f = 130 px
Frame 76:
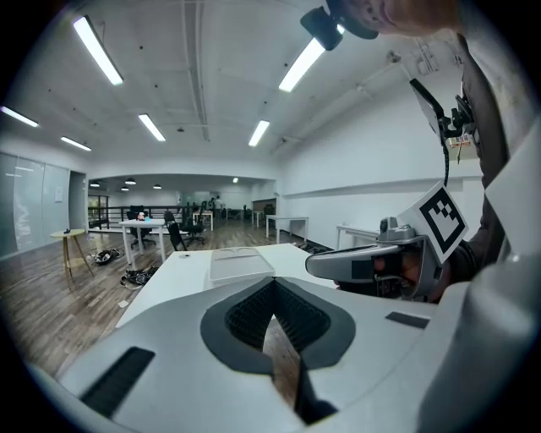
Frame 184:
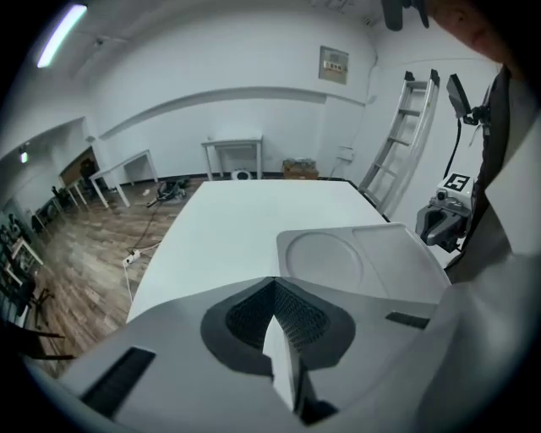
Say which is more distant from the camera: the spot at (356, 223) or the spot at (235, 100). spot at (235, 100)
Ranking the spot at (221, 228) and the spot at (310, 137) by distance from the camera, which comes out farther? spot at (310, 137)
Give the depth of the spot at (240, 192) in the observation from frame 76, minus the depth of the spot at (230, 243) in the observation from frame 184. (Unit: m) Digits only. 5.47
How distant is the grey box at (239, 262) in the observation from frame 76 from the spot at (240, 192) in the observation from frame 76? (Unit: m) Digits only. 5.60
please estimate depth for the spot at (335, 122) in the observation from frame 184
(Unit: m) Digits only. 1.67
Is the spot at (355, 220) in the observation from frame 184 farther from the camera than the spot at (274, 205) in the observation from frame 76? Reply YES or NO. NO.
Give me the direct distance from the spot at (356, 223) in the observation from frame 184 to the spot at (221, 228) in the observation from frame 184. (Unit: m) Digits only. 0.34
